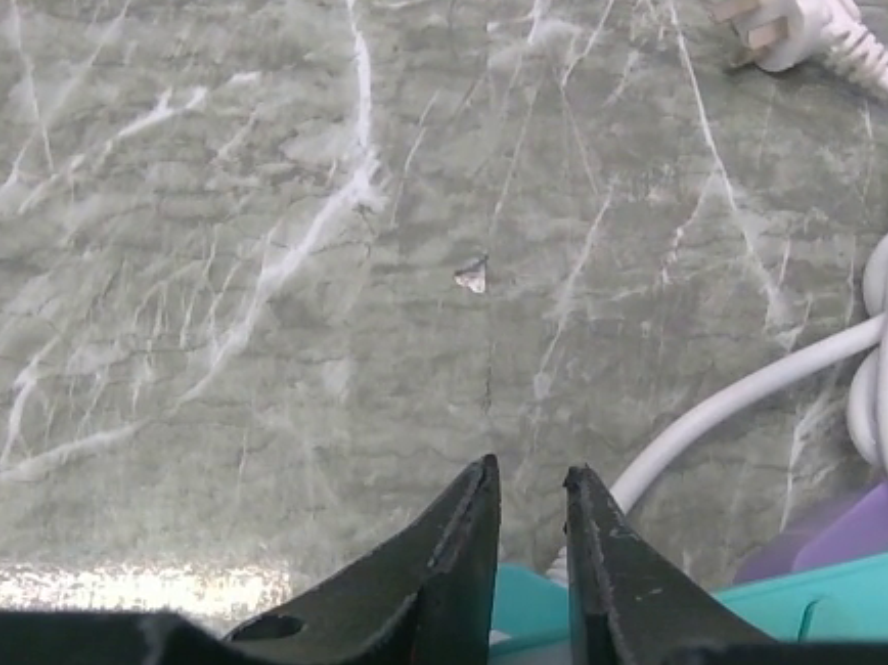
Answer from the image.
Prompt: Should the gripper move right or left so that it ends up closer to the plug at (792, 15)?
Response: right

Prompt: Would the gripper fingertips undershoot the plug given a forward move of 8 cm?
Response: yes

